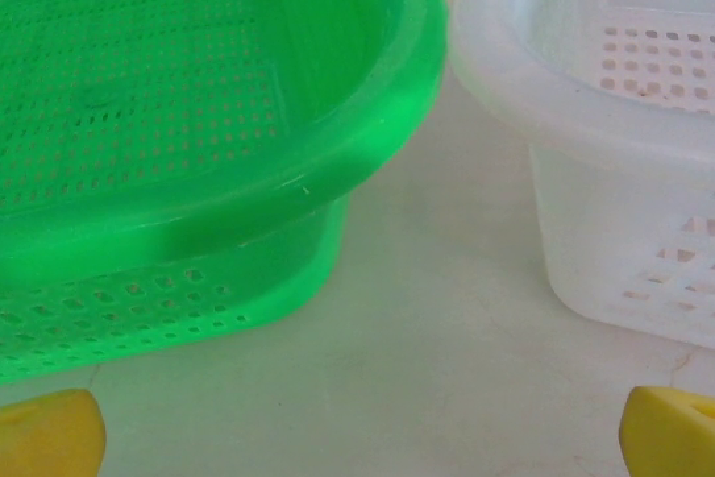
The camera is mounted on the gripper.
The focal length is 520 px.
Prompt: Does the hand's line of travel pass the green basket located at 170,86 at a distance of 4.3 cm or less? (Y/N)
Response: N.

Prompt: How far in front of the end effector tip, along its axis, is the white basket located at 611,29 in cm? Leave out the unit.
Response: 21.0

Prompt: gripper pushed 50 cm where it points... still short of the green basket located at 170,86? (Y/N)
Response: N.

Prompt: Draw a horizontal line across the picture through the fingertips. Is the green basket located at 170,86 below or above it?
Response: Above.

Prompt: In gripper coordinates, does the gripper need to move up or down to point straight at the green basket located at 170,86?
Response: up

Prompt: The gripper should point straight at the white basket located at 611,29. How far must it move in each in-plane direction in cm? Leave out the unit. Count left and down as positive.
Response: [-12.9, -4.8]

